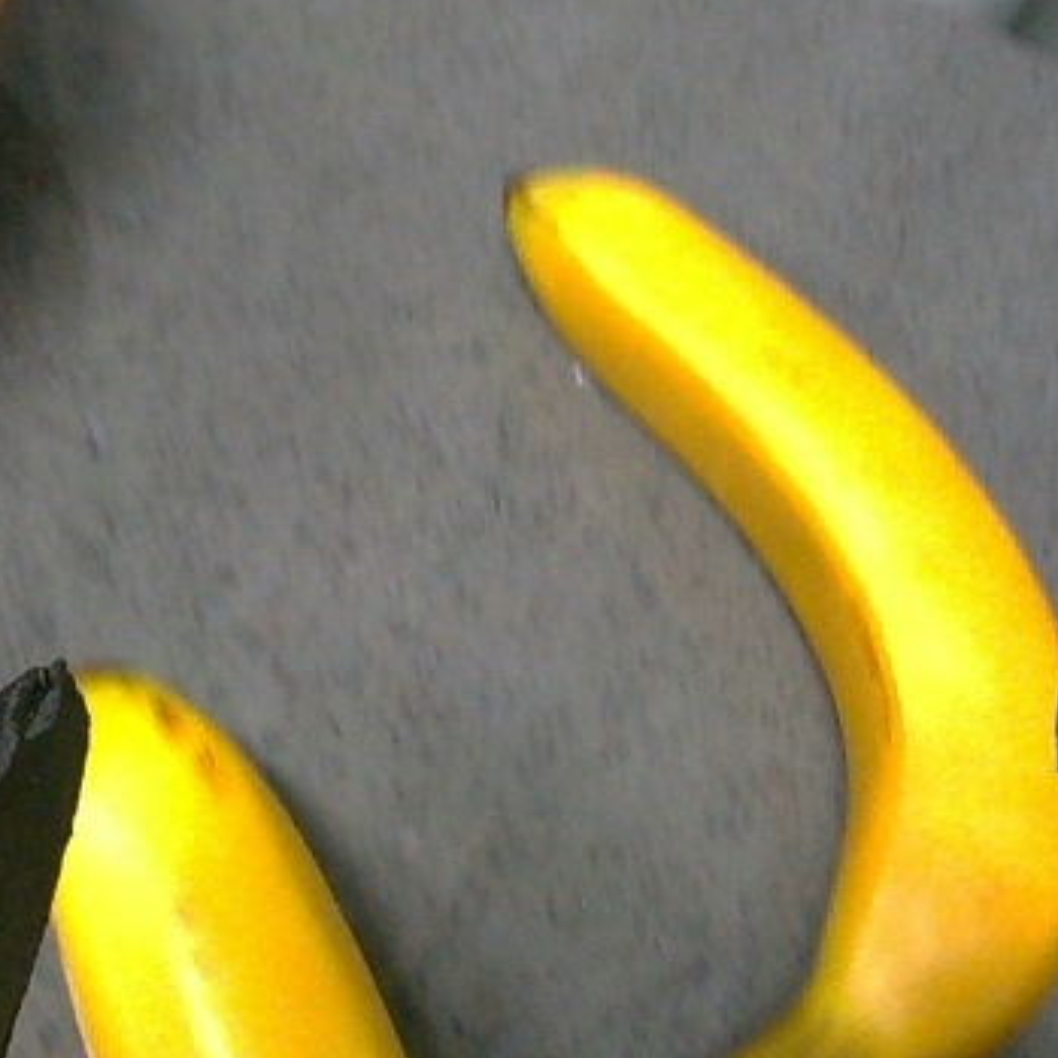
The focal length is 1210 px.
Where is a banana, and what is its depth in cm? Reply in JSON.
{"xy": [231, 1011], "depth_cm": 15.0}
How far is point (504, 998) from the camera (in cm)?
18.9
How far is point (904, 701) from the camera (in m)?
0.197
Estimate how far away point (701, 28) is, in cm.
35.7
